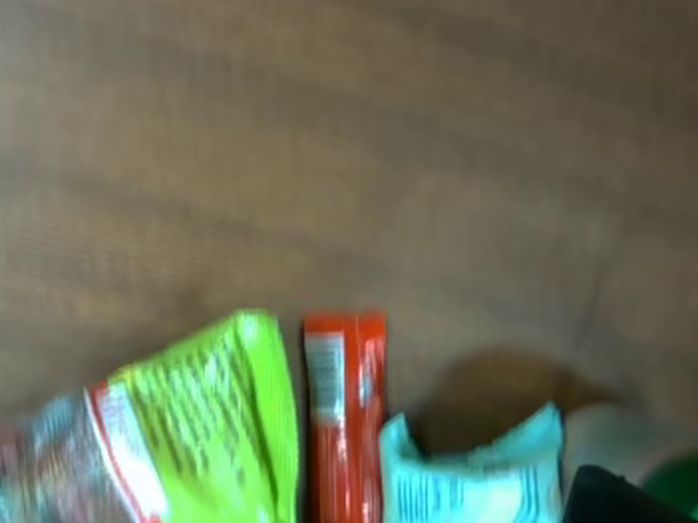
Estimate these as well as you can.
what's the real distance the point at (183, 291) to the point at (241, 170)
5.5cm

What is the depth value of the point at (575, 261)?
29.9cm

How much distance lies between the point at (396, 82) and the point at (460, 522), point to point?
17.6cm

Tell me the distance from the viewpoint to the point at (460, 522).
25.4cm

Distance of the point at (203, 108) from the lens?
25.4cm

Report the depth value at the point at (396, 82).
27.3cm

